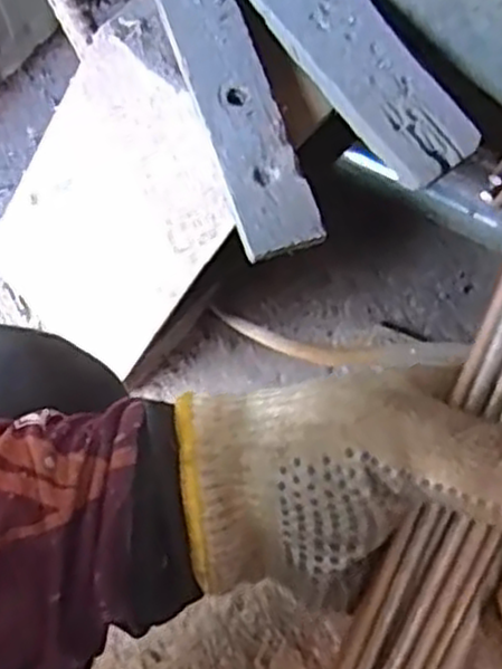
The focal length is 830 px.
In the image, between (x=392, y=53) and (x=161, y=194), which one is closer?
(x=392, y=53)

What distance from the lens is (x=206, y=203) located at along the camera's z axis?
55.0cm

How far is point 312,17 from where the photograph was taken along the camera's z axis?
511mm

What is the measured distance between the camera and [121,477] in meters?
0.29

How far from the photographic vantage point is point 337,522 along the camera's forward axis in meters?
0.27

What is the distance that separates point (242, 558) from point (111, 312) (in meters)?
0.34

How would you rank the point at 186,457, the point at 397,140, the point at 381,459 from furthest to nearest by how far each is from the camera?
the point at 397,140
the point at 186,457
the point at 381,459

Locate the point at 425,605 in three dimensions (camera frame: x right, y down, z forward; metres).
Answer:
(0.054, 0.085, 0.277)

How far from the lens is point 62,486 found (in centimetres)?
28.4

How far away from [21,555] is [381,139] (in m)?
0.33

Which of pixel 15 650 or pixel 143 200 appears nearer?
pixel 15 650

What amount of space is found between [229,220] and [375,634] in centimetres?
32.2

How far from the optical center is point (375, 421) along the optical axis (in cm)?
26.2

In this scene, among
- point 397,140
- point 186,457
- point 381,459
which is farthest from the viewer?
point 397,140

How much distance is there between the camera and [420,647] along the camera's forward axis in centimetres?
27.8

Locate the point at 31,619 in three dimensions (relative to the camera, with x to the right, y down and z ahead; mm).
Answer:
(-73, 93, 280)

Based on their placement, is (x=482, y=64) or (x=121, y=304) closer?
(x=482, y=64)

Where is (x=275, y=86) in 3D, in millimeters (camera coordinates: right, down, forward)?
(16, -162, 531)

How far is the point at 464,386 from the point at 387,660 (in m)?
0.09

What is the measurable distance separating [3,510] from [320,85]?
1.108 feet

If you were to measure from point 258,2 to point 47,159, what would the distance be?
0.19 meters

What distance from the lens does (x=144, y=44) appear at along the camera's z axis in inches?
20.94

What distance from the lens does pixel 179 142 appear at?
1.778 ft
